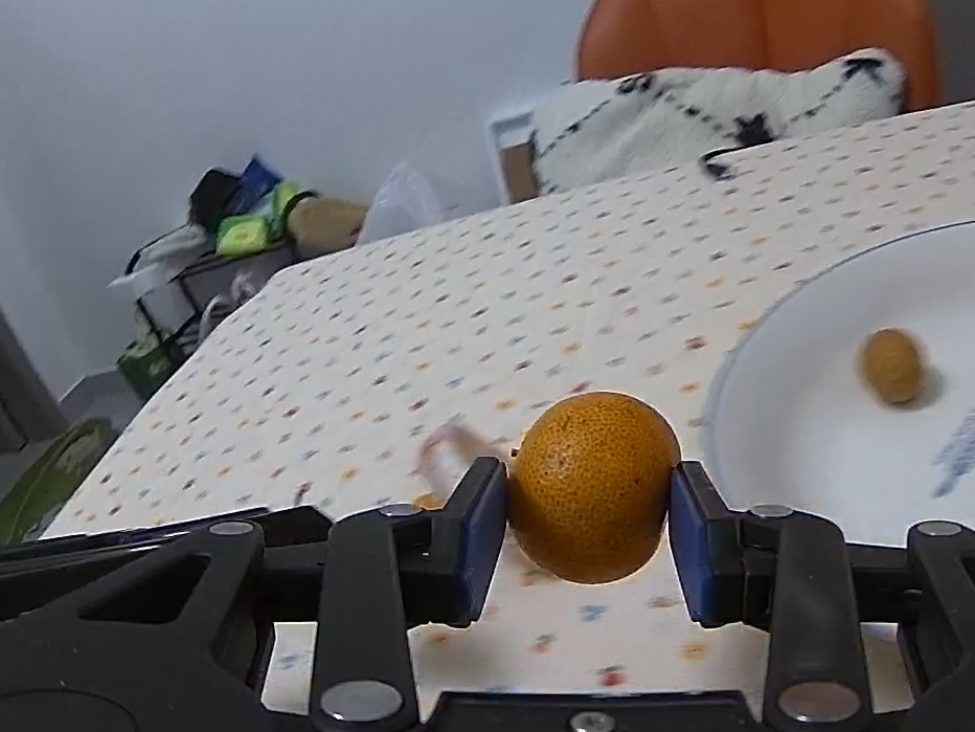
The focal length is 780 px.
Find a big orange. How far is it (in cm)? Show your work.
Location: (590, 473)
Endpoints: (568, 580), (612, 393)
Apparent size = sqrt((612 - 568)^2 + (580 - 393)^2) = 192 px
True size ≈ 3.6 cm
Depth = focal length * true size / apparent size = 780 * 3.6 / 192 = 14.6 cm
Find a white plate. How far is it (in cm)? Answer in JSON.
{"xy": [793, 430], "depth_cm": 25.9}
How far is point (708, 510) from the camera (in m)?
0.11
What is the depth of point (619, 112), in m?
0.91
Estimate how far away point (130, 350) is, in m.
2.10
